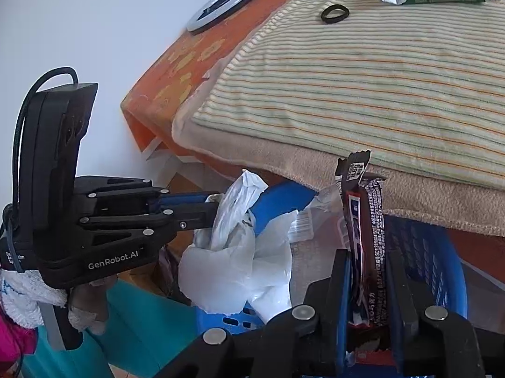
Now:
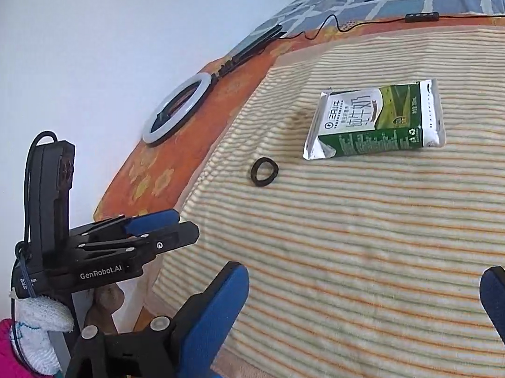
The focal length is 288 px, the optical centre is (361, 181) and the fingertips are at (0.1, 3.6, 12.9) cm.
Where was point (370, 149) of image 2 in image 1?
out of view
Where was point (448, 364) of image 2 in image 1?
out of view
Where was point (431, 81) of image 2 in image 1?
out of view
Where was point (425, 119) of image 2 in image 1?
out of view
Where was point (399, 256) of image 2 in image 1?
[470, 55]
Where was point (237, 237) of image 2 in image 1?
[305, 54]
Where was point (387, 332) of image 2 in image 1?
[465, 105]
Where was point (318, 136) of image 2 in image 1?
out of view
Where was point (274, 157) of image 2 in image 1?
[345, 5]
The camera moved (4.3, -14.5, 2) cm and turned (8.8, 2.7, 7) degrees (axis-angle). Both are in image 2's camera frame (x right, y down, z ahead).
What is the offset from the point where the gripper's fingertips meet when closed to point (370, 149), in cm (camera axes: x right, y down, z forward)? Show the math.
Same point in image 1: out of view, so can't triangulate
Depth by eye ≈ 28.6 cm
Right of the camera = (x − centre x) × depth ÷ focal length = (370 − 361) × 28.6 ÷ 288 = 0.9 cm
Down from the camera = (y − centre y) × depth ÷ focal length = (149 − 181) × 28.6 ÷ 288 = -3.2 cm
From the fingertips = (right, down, depth) − fingertips = (0.9, -3.2, 28.6) − (0.1, 3.6, 12.9) = (0.8, -6.8, 15.7) cm
Would closing now pinch that exact spot? no
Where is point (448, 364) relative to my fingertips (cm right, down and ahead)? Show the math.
Same point in image 1: out of view, so can't triangulate
Depth by eye ≈ 16.2 cm
Right of the camera ≈ 6.0 cm
Down from the camera ≈ 12.5 cm
From the fingertips = (right, down, depth) − fingertips = (6.0, 12.5, 16.2) − (0.1, 3.6, 12.9) = (5.9, 8.9, 3.3) cm
Would closing now pinch that exact spot? no
